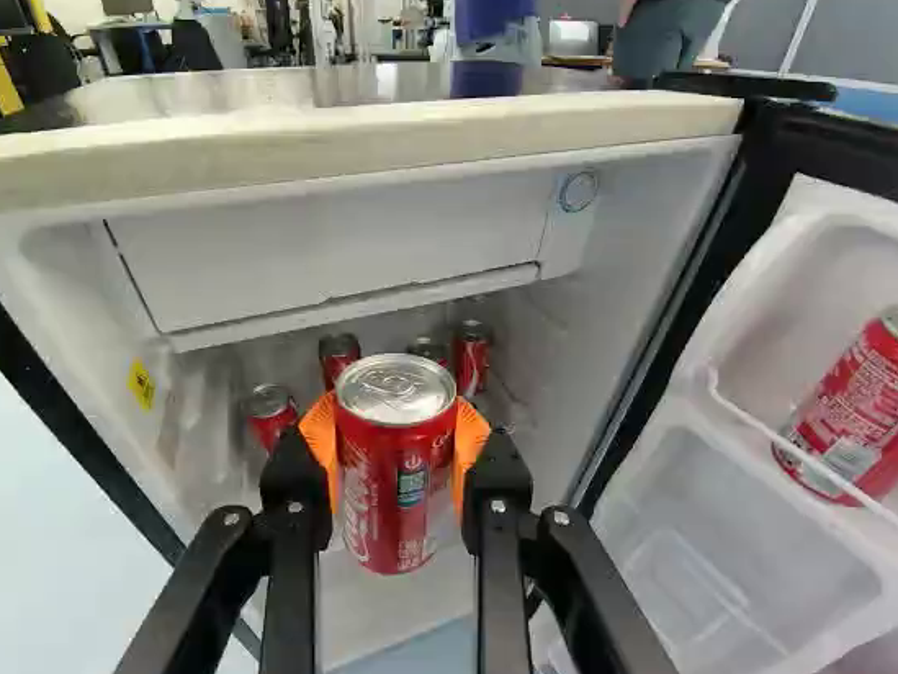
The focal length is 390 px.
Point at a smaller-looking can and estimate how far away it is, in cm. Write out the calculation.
Location: (272, 413)
Endpoints: (252, 431), (287, 390)
Apparent size = √((287 - 252)² + (431 - 390)²) = 54 px
True size ≈ 5.9 cm
Depth = focal length × true size / apparent size = 390 × 5.9 / 54 = 42.6 cm
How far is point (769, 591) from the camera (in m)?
0.25
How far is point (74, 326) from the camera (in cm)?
20.8
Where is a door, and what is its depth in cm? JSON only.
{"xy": [695, 511], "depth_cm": 29.3}
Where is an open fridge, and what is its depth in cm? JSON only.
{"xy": [311, 134], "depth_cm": 17.2}
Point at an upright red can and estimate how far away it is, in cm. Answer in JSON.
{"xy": [399, 486], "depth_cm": 17.6}
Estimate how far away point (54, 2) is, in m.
4.31
